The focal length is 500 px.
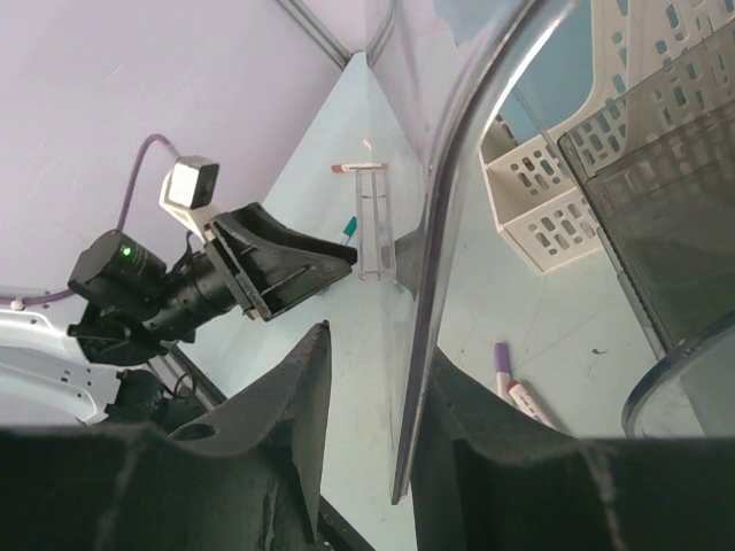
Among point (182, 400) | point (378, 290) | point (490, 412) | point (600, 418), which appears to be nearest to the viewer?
point (490, 412)

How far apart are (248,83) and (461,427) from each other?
1054mm

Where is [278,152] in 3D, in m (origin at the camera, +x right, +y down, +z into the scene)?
(-0.194, -0.269, 1.080)

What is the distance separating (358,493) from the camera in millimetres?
507

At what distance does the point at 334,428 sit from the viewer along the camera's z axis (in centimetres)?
57.2

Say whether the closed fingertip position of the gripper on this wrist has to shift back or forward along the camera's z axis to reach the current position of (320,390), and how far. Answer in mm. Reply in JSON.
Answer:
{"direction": "back", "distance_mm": 40}

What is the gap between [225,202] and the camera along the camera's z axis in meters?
1.033

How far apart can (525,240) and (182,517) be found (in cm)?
43.8

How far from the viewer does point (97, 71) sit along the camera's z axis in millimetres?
848

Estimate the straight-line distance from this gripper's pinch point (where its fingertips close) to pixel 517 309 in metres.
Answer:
0.367

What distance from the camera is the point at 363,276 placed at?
64.3cm

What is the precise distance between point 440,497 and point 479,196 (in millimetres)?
552

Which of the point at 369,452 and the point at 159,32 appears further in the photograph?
the point at 159,32

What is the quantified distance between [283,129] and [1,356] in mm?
697

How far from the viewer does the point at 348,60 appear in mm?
1088

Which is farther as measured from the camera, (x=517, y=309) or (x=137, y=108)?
(x=137, y=108)

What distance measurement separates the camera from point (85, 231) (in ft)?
2.917

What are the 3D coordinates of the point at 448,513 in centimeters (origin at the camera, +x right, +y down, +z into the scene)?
(1.1, 3.2, 6.6)

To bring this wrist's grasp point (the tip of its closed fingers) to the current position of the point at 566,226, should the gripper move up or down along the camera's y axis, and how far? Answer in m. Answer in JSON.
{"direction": "up", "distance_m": 0.061}

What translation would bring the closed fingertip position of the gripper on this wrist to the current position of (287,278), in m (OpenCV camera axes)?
(-0.068, -0.015, 0.277)

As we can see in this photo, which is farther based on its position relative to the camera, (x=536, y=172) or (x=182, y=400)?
(x=182, y=400)

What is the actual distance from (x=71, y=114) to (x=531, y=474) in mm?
992

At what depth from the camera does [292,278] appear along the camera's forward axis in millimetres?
429

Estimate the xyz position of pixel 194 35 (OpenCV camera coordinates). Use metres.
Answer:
(-0.325, -0.452, 0.928)

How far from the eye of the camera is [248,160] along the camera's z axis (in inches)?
41.09

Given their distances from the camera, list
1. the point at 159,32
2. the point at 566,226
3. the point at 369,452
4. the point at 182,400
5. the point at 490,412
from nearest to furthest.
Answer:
the point at 490,412, the point at 566,226, the point at 369,452, the point at 182,400, the point at 159,32

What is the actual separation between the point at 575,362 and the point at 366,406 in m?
0.235
